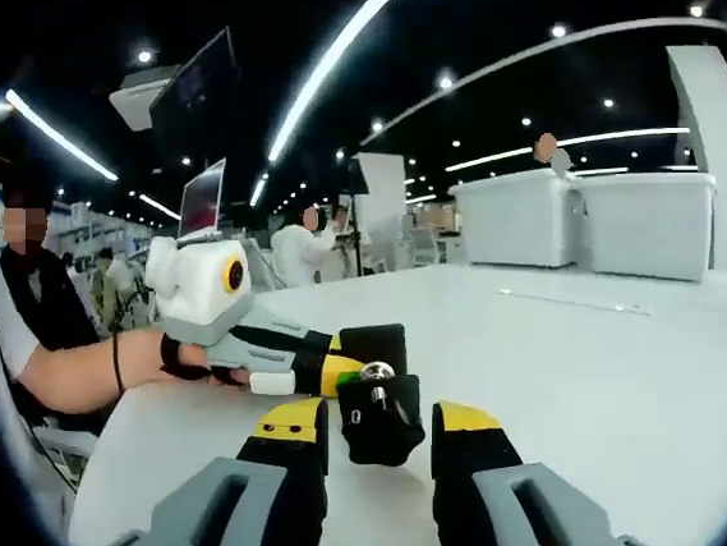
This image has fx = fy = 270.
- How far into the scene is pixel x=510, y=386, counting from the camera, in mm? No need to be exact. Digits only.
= 174
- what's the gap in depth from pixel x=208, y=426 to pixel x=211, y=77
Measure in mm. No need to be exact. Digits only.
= 437
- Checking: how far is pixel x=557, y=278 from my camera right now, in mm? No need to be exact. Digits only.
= 519
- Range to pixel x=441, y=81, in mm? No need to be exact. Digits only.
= 2647
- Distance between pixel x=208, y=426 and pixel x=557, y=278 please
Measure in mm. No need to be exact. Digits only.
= 688
